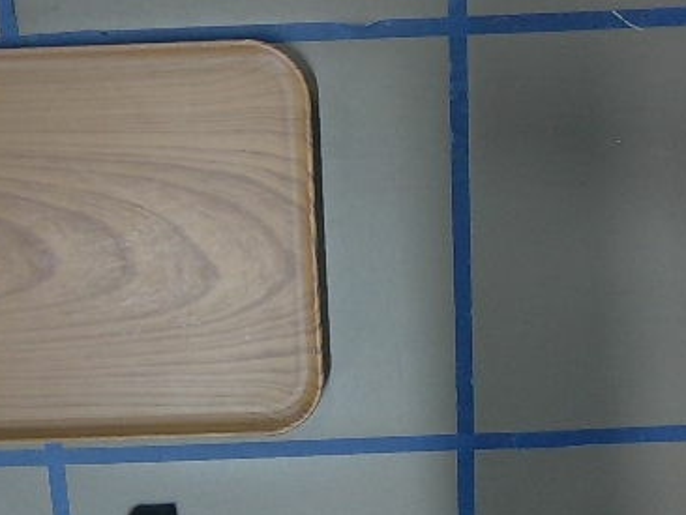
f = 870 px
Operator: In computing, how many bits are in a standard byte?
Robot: Eight bits
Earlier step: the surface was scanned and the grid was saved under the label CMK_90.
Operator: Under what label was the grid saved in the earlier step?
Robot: The grid was saved under the label CMK_90.
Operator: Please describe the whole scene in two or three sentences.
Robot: A wood-grain tray with rounded corners lies on a grey surface, extending out of view on the left. Strips of blue tape divide the surface into a grid. A small part of a dark object shows at the bottom edge.
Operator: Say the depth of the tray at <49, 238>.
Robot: About 19.5 in.
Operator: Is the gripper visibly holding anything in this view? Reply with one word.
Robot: No
